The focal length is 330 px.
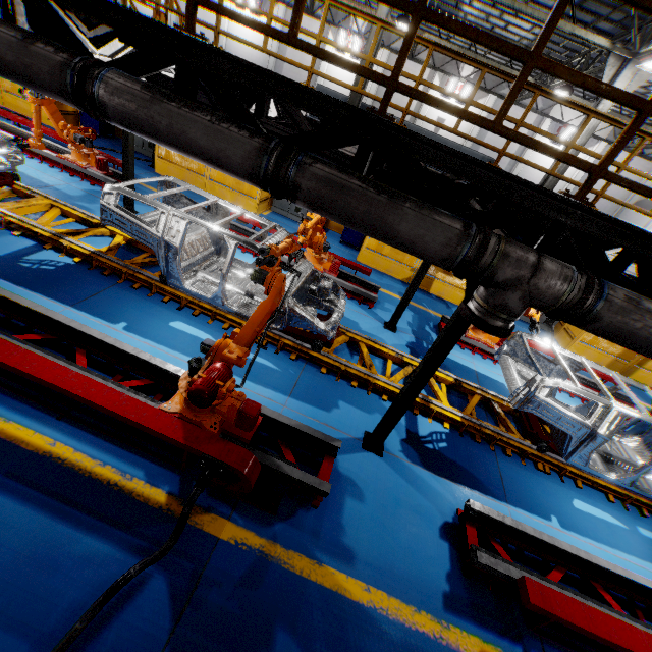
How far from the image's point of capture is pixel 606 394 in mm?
5590

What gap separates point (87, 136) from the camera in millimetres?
9125

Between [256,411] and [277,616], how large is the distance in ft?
6.84

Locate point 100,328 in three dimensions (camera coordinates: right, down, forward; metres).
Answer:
(-3.72, 0.04, 5.37)

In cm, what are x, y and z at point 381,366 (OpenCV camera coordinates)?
(122, 89, 717)

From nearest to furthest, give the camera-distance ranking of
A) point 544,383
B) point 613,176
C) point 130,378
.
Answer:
1. point 613,176
2. point 130,378
3. point 544,383

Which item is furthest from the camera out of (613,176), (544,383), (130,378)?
(544,383)

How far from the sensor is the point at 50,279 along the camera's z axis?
5.86 meters

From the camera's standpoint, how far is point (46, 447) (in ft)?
12.3

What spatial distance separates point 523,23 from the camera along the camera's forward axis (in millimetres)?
13539

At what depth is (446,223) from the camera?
116 inches

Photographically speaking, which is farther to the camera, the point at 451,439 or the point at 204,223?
the point at 451,439

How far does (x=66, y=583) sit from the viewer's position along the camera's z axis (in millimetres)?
2957

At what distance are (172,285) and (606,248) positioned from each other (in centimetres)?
717

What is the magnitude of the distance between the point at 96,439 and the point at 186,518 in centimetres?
165

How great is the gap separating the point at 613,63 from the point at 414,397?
1281cm

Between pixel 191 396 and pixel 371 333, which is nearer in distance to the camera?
pixel 191 396

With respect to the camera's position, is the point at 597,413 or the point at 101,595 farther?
the point at 597,413

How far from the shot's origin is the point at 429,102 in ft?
9.60

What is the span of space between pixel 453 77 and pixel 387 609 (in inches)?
1097

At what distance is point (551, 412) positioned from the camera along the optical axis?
216 inches

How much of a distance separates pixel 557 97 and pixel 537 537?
23.2 feet

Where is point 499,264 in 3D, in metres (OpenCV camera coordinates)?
(1.57, -0.56, 2.95)
